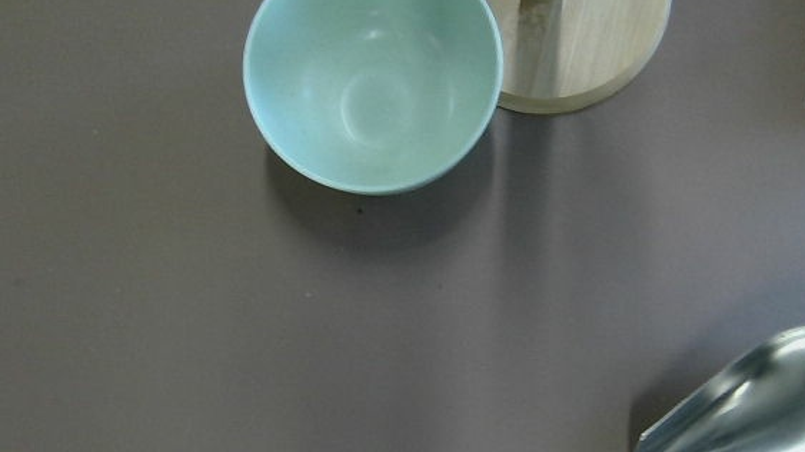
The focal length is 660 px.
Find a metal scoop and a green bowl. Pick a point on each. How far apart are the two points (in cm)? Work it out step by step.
Metal scoop: pixel (795, 436), depth: about 34.9 cm
Green bowl: pixel (373, 70), depth: about 39.1 cm
Offset across the image: about 30.9 cm
Depth offset = 39.1 - 34.9 = 4.2 cm
Total distance = sqrt(offset across the image^2 + depth offset^2) = sqrt(30.9^2 + 4.2^2) = 31.2 cm
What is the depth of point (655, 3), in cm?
38.7
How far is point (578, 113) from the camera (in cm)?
39.2
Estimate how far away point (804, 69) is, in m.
0.389
